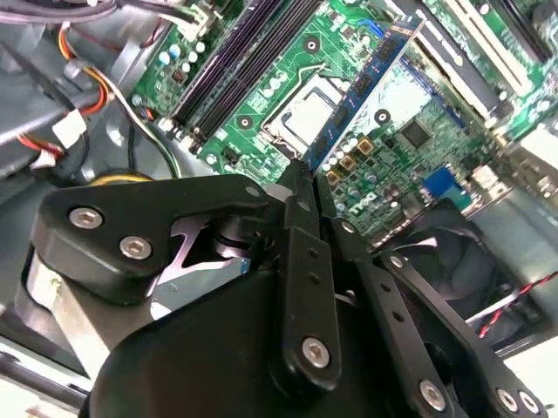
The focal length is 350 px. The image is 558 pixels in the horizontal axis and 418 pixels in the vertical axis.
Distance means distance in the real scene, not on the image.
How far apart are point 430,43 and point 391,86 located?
3.11 inches

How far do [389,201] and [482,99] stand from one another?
0.13 metres

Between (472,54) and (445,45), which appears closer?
(445,45)

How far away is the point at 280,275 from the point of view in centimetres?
8.7

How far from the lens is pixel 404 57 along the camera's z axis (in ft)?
0.76

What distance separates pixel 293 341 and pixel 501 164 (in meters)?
0.24

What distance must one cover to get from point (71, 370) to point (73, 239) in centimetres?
18.2

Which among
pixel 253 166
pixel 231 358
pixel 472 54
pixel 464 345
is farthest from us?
pixel 253 166

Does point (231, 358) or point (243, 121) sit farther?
point (243, 121)

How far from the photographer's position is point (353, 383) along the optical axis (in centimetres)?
7.1

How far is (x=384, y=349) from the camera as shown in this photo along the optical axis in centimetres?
7.6

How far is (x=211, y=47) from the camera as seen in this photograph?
24.2cm

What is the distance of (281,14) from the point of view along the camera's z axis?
22.9 centimetres

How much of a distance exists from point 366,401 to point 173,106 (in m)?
0.23

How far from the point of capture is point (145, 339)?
0.06 meters

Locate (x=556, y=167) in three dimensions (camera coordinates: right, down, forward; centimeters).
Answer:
(18.2, -2.5, 22.3)

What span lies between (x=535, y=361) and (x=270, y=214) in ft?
0.48

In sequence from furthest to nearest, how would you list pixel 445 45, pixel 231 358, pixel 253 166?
pixel 253 166 > pixel 445 45 > pixel 231 358

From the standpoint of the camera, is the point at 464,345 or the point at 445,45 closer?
the point at 464,345

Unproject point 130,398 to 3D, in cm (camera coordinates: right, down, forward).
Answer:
(-2.2, 2.8, 5.1)

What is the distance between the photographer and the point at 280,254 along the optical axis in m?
0.10

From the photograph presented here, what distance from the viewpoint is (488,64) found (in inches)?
9.23

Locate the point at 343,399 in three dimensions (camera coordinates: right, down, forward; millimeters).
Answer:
(13, 37, 66)
